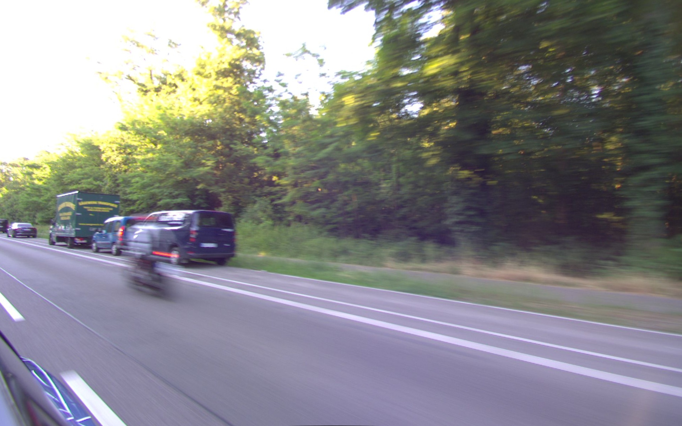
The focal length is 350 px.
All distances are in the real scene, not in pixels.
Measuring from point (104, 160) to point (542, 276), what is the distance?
45223 mm

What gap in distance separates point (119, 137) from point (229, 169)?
55.1ft

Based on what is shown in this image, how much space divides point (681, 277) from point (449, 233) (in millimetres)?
12917

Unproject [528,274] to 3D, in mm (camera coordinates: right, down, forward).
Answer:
(5492, 1753, 10108)

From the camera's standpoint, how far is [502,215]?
15235 mm

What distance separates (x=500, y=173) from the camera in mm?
12813

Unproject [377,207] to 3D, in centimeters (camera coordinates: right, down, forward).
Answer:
(247, -25, 2078)

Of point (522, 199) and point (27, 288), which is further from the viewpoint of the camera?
point (522, 199)

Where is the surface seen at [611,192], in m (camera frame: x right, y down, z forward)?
(13.58, -0.90, 17.44)

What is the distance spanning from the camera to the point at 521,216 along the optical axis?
57.7 feet

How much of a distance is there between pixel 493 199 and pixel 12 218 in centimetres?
10119

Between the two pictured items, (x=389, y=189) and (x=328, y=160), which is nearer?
(x=328, y=160)

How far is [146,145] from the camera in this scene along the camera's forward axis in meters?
31.0

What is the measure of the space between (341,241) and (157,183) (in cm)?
2163

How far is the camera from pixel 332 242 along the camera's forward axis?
16.0 meters

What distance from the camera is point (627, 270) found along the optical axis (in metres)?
9.89

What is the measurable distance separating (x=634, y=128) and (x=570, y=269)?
164 inches

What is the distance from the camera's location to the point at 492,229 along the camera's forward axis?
13352mm

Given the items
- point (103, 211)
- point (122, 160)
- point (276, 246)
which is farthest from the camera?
point (122, 160)

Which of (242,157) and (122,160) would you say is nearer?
(242,157)

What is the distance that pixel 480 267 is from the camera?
1210 cm

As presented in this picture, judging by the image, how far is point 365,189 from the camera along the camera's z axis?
21.4 m

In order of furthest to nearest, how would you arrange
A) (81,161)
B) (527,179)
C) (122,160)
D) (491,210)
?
(81,161) → (122,160) → (527,179) → (491,210)
